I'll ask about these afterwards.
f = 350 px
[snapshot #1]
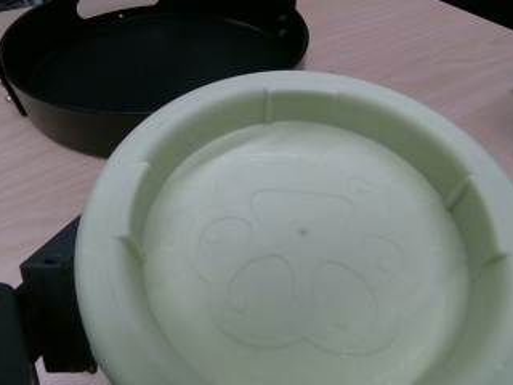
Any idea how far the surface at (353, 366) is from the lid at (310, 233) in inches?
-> 1.1 inches
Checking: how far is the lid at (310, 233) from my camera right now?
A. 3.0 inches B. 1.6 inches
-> A. 3.0 inches
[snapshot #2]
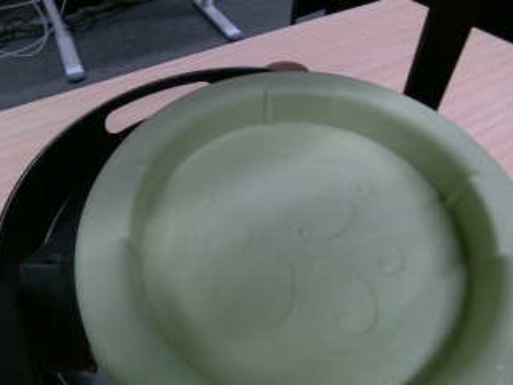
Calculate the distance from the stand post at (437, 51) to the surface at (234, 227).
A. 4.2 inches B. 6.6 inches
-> B. 6.6 inches
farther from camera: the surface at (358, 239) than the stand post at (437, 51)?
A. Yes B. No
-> B. No
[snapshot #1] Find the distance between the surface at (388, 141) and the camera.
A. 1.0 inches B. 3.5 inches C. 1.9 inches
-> B. 3.5 inches
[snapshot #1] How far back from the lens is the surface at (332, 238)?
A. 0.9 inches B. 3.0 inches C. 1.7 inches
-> B. 3.0 inches
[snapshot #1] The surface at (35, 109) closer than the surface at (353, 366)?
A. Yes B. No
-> B. No
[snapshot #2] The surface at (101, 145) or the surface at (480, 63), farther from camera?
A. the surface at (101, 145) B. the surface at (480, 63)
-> B. the surface at (480, 63)
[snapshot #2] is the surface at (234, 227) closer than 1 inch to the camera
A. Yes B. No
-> B. No
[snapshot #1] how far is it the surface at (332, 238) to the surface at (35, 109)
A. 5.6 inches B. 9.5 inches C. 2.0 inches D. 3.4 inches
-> B. 9.5 inches
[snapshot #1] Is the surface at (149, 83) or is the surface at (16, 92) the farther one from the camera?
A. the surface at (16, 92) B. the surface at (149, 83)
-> B. the surface at (149, 83)
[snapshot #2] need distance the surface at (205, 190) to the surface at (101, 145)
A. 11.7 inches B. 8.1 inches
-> B. 8.1 inches
